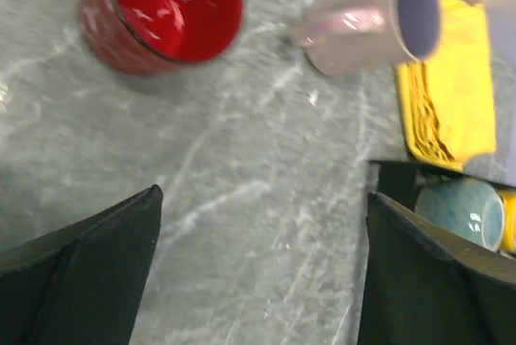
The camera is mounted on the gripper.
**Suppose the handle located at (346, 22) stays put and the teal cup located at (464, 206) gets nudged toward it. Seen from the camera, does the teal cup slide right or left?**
left

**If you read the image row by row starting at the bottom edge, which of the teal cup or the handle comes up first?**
the teal cup

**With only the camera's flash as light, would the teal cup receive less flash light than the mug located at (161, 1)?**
yes

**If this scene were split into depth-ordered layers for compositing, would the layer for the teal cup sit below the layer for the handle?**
yes

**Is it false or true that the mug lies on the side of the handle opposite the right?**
true

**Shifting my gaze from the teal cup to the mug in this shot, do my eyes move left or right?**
left

